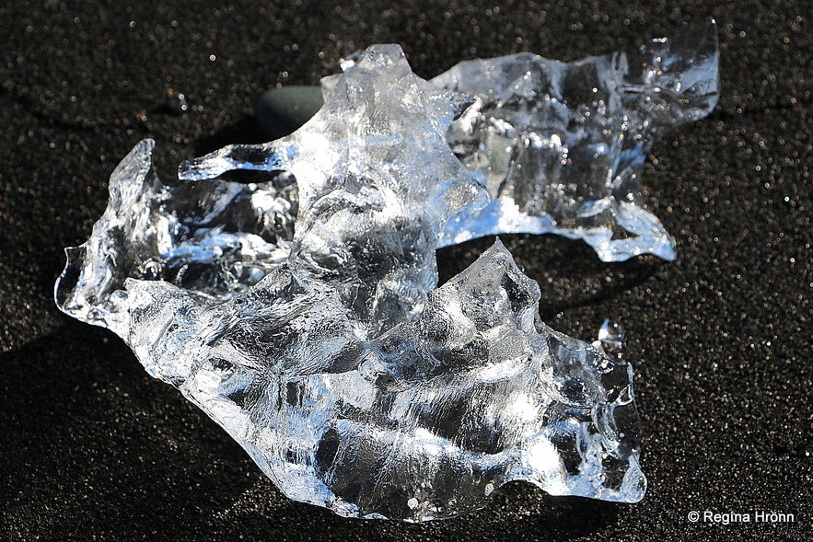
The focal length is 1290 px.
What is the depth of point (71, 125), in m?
0.84
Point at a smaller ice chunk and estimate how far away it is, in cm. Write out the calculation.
Pixel: (578, 139)
Edge pixels: (446, 230), (716, 75)
Size in the image = sqrt((716 - 446)^2 + (230 - 75)^2) = 311 px
True size: about 19.5 cm
Distance from the camera = focal length * true size / size in the image = 1290 * 19.5 / 311 = 80.9 cm
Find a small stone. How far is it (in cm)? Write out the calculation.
Pixel: (287, 109)
Edge pixels: (258, 122), (321, 92)
Size in the image = sqrt((321 - 258)^2 + (122 - 92)^2) = 70 px
True size: about 4.5 cm
Distance from the camera = focal length * true size / size in the image = 1290 * 4.5 / 70 = 82.9 cm
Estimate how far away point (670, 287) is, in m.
0.82
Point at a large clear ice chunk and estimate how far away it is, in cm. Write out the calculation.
Pixel: (373, 304)
Edge pixels: (69, 248), (631, 368)
Size in the image = sqrt((631 - 69)^2 + (368 - 248)^2) = 575 px
True size: about 32.9 cm
Distance from the camera = focal length * true size / size in the image = 1290 * 32.9 / 575 = 73.8 cm
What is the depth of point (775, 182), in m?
0.84
